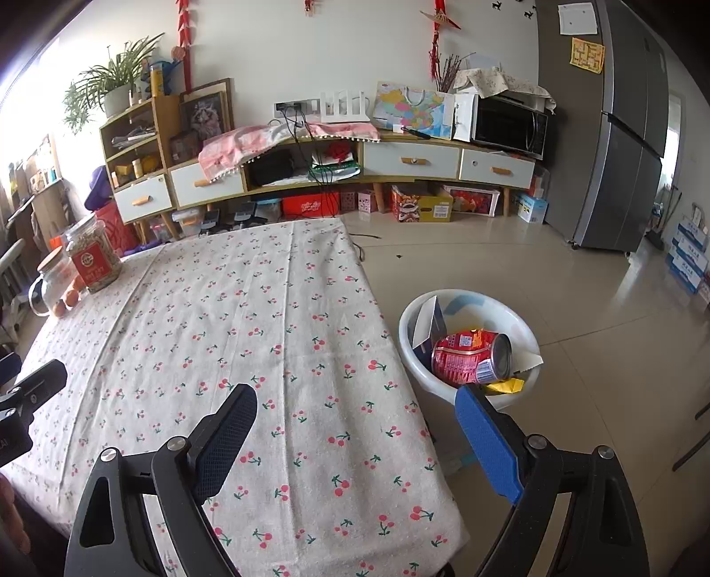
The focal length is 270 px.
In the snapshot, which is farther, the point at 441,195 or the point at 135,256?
the point at 441,195

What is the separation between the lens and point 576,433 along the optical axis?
0.466m

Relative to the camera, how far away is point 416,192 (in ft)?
4.202

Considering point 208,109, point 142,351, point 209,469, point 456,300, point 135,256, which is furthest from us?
point 208,109

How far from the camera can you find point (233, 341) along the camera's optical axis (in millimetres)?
294

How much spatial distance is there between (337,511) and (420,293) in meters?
0.753

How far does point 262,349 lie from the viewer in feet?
0.931

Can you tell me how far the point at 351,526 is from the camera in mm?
155

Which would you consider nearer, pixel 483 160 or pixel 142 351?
pixel 142 351

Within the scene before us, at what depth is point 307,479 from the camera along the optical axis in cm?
18.3

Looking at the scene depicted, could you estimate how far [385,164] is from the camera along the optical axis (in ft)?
3.629

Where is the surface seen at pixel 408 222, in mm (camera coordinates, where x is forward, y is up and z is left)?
(1236, 428, -245)

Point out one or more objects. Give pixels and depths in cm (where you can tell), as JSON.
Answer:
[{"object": "yellow scrap", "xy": [506, 386], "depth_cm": 24.6}, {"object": "red can", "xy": [469, 356], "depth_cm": 28.2}, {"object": "grey fridge", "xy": [621, 132]}, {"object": "white bin", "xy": [522, 326], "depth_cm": 32.4}]

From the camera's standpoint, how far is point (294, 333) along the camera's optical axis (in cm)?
30.1

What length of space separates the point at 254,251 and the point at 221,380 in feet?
0.840

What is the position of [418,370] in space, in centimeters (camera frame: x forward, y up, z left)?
(27.1, -5.9, -6.3)

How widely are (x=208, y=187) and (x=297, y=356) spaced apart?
1178mm

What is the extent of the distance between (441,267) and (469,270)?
111 mm
